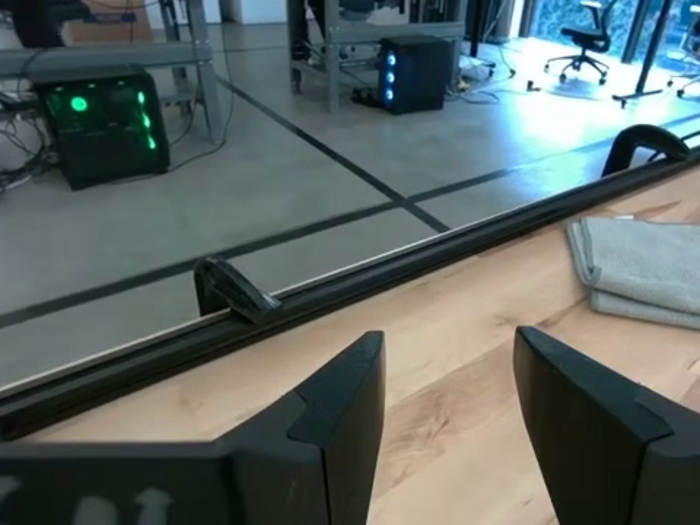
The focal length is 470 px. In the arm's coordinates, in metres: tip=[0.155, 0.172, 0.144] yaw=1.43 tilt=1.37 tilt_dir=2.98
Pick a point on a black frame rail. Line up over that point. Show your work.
Black frame rail: pixel (6, 414)
Going straight down, the gripper lands: below the picture
Error right in the picture ~ -0.209 m
Error up in the picture ~ 0.086 m
Picture right, in the arm's axes = (cos(yaw), sin(yaw)) = (cos(1.43), sin(1.43)) = (0.140, 0.990)
Picture up, in the arm's axes = (-sin(yaw), cos(yaw)) = (-0.990, 0.140)
Move = error right * picture right + error up * picture up = -0.209 * (0.140, 0.990) + 0.086 * (-0.990, 0.140) = (-0.114, -0.195) m
Goal = tip + move = (0.155, 0.172) + (-0.114, -0.195) = (0.041, -0.023) m
Distance to move = sqrt((-0.114)**2 + (-0.195)**2) = 0.226 m
Lined up before the move (within 0.02 m)? 0.226 >= 0.02, so no
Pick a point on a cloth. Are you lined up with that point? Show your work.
Cloth: pixel (664, 274)
Going straight down, the gripper lands: below the picture
Error right in the picture ~ 0.221 m
Error up in the picture ~ 0.250 m
Picture right, in the arm's axes = (cos(yaw), sin(yaw)) = (cos(1.43), sin(1.43)) = (0.140, 0.990)
Picture up, in the arm's axes = (-sin(yaw), cos(yaw)) = (-0.990, 0.140)
Move = error right * picture right + error up * picture up = 0.221 * (0.140, 0.990) + 0.250 * (-0.990, 0.140) = (-0.217, 0.254) m
Goal = tip + move = (0.155, 0.172) + (-0.217, 0.254) = (-0.062, 0.426) m
Distance to move = sqrt((-0.217)**2 + 0.254**2) = 0.334 m
Lined up (within 0.02 m)? 0.334 >= 0.02, so no
